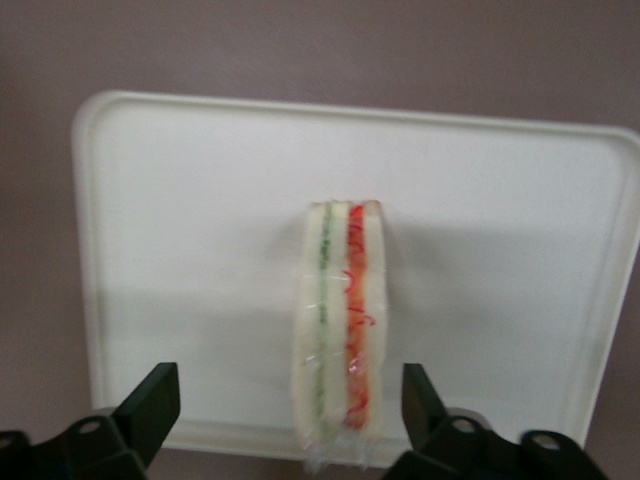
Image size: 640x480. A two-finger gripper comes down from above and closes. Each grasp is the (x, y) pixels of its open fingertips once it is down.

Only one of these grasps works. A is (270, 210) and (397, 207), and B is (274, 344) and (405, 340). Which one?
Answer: B

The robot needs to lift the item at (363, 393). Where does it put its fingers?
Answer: [[280, 318], [399, 325]]

